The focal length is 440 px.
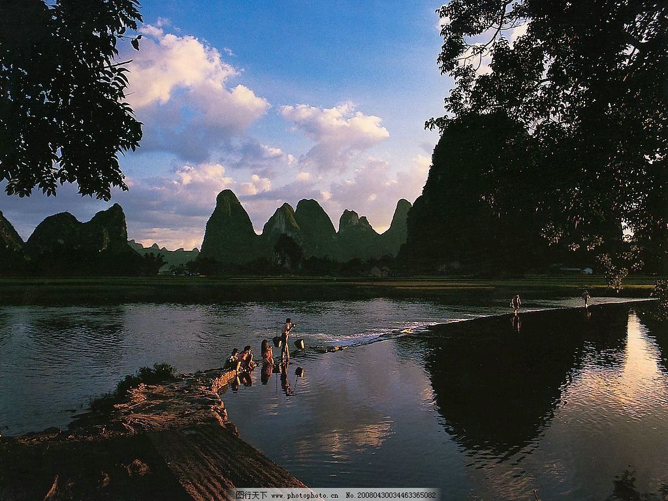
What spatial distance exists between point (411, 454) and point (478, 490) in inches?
61.0

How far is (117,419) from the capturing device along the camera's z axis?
921 cm

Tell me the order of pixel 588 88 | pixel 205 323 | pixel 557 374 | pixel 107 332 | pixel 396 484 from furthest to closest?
pixel 205 323 > pixel 107 332 > pixel 557 374 > pixel 588 88 > pixel 396 484

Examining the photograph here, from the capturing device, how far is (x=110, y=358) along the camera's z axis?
17.6m

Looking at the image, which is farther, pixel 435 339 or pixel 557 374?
pixel 435 339

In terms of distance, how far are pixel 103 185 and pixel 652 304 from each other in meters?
43.0

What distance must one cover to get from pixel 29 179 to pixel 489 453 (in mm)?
9871

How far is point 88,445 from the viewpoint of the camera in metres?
7.69

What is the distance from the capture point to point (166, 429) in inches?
341

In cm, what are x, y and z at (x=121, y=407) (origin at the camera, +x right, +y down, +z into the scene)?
(-486, 361, 1017)

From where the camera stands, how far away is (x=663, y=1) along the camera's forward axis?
293 inches

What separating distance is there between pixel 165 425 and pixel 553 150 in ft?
30.5

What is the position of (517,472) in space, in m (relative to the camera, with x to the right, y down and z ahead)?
(3.03, 3.66, 7.31)

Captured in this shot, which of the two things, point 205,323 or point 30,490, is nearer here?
point 30,490

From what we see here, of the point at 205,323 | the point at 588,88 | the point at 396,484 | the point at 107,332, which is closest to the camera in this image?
the point at 396,484

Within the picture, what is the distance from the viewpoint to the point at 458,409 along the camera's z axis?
10716 millimetres

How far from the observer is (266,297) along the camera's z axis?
50.9m

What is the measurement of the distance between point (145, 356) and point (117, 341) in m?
4.65

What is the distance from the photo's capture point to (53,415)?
10.5 m

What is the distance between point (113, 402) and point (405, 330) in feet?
57.4

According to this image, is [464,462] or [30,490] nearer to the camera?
[30,490]

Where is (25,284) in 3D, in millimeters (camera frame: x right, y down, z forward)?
(-52366, 5758, 75231)

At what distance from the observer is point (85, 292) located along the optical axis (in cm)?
5875
